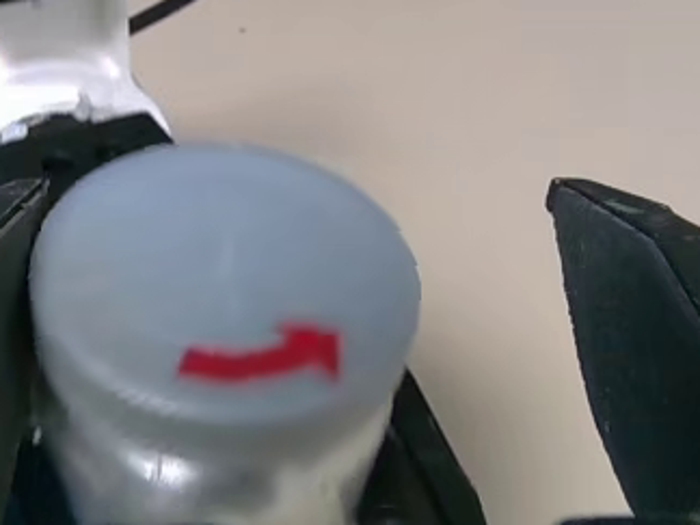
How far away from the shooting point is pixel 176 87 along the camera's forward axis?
455mm

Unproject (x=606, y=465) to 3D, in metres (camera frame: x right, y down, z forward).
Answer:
(0.082, 0.065, 0.298)

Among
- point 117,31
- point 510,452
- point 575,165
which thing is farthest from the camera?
point 575,165

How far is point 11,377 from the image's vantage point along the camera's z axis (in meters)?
0.101

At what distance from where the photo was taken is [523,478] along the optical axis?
292mm

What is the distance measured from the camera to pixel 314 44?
0.498 meters

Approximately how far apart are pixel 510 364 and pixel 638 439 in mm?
222

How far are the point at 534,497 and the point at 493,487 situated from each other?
13mm

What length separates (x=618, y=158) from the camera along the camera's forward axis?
0.428 m

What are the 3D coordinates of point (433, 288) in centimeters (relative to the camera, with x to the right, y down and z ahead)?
(3.2, 1.0, 35.4)

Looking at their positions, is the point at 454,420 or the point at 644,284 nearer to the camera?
the point at 644,284

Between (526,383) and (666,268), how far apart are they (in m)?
0.224

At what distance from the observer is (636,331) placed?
10.8cm

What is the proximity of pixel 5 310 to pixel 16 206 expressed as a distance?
16 millimetres

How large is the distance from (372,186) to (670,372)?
305 mm

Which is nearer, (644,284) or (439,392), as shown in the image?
(644,284)

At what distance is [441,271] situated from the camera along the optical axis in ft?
1.185

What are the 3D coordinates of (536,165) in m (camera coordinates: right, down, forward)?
(0.089, -0.047, 0.420)

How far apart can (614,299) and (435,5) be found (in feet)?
1.523

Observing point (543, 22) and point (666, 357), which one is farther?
point (543, 22)

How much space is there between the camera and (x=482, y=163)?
1.375 feet

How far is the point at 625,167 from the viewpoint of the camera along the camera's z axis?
42.4 cm

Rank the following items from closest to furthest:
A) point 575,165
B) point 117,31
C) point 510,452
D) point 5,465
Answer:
1. point 5,465
2. point 117,31
3. point 510,452
4. point 575,165
